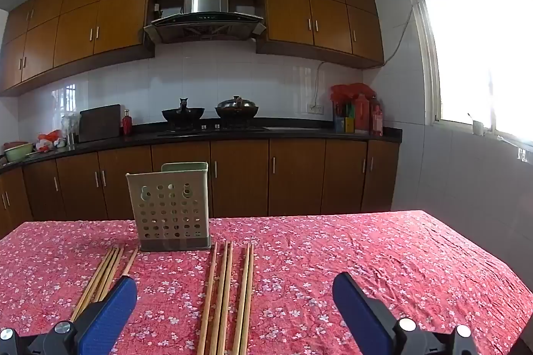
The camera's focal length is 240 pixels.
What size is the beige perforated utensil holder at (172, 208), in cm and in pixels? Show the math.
Actual size ~ 15.9 cm
Edges: (166, 163), (170, 250)
Size in pixels = sqrt((170 - 166)**2 + (250 - 163)**2) = 87 px
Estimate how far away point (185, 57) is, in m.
1.715
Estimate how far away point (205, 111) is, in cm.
190.1
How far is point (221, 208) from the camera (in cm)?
162.0
